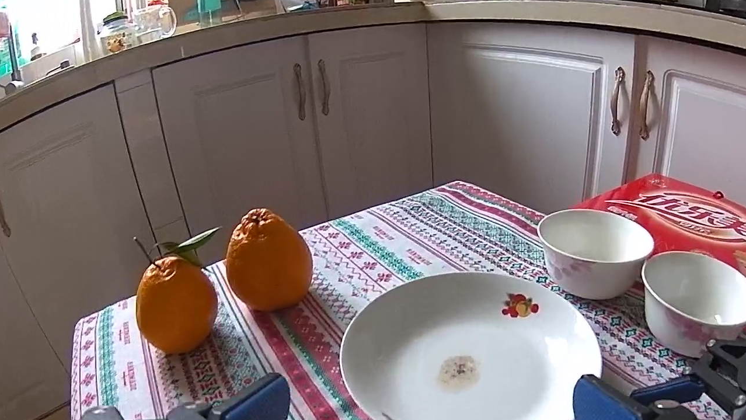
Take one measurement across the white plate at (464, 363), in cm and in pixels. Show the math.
Actual size ~ 18.0 cm
Edges: (340, 363), (601, 363)
Size in the image = 601 - 340 = 261 px
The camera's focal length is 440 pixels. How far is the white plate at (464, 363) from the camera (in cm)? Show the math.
Depth = focal length * actual size / size in the image = 440 * 18.0 / 261 = 30.3 cm
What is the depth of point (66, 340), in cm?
76.8
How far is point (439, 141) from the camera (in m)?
1.291
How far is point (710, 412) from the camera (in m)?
0.264
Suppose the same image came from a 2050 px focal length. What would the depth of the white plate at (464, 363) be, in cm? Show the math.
Depth = focal length * actual size / size in the image = 2050 * 18.0 / 261 = 141.4 cm
